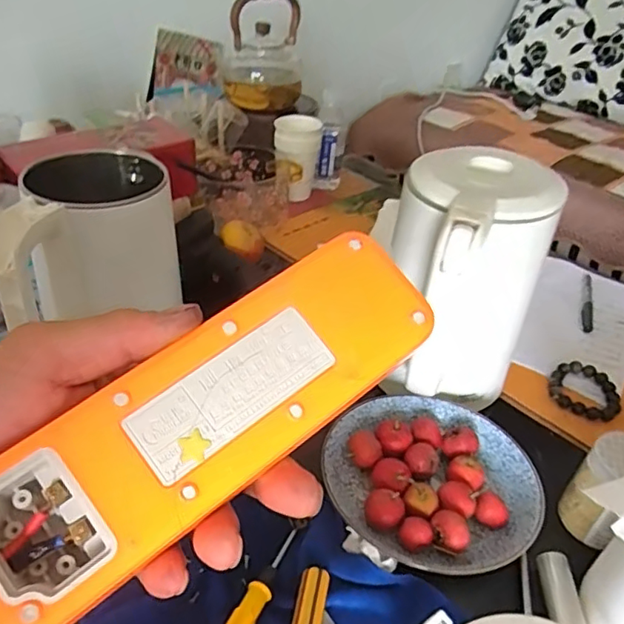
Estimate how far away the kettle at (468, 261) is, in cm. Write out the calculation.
Opposite edges: (492, 147), (408, 392)
Physical span ~ 23.6 cm
Span in pixels = sqrt((492 - 408)**2 + (392 - 147)**2) = 259 px
Focal length ~ 570 px
Depth = focal length * physical span / span in pixels = 570 * 23.6 / 259 = 51.9 cm
